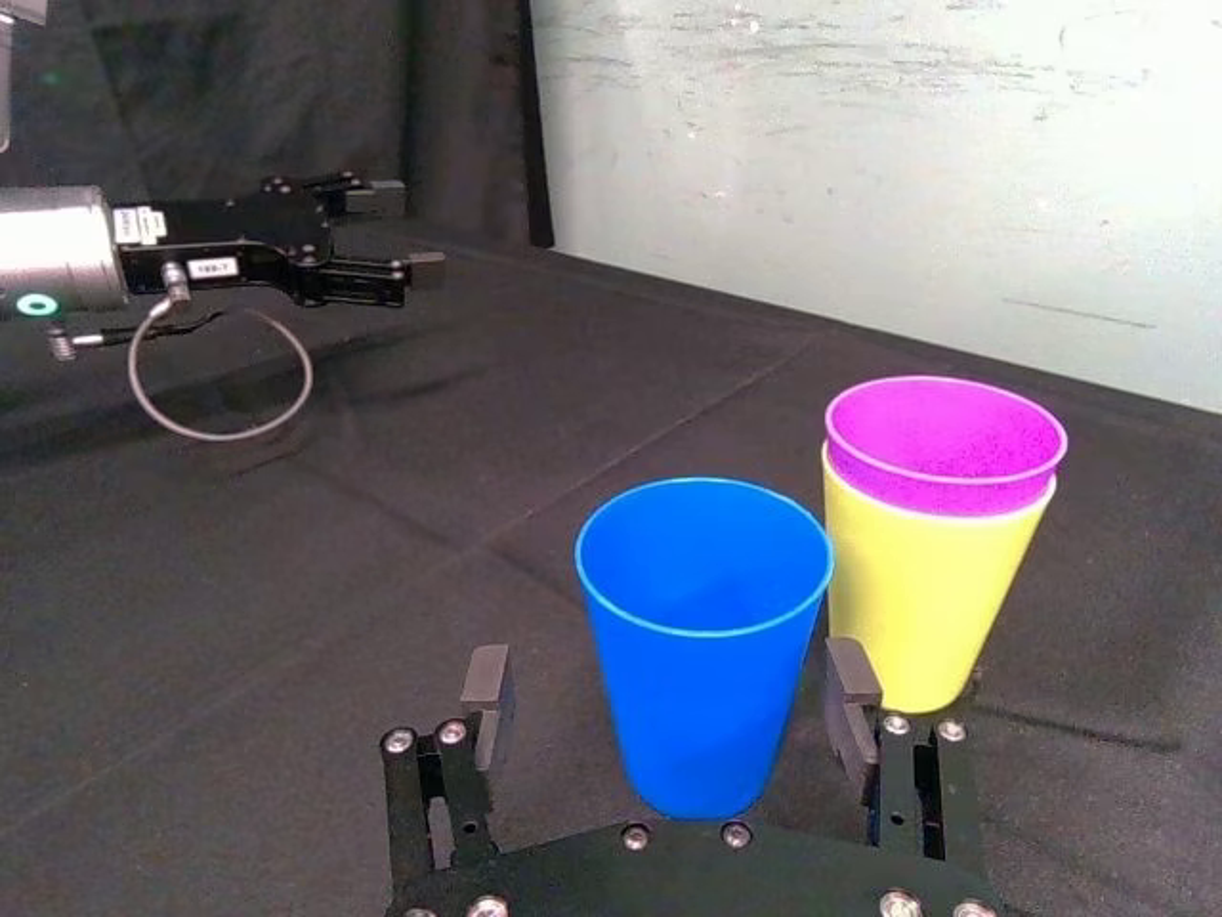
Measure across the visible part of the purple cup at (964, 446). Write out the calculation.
Real size: about 6.0 cm
Endpoints: (829, 446), (1066, 446)
Size in pixels = 1066 - 829 = 237 px
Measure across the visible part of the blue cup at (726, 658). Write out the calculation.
Real size: about 9.2 cm
Endpoints: (685, 479), (758, 795)
Size in pixels = sqrt((758 - 685)^2 + (795 - 479)^2) = 324 px
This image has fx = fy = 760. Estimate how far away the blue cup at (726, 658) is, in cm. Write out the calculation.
Depth = focal length * real size / size in pixels = 760 * 9.2 / 324 = 21.6 cm
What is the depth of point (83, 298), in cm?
34.3
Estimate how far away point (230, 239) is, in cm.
36.3
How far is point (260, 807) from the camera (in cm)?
22.0
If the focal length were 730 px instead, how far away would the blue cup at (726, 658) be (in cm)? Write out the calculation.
Depth = focal length * real size / size in pixels = 730 * 9.2 / 324 = 20.7 cm
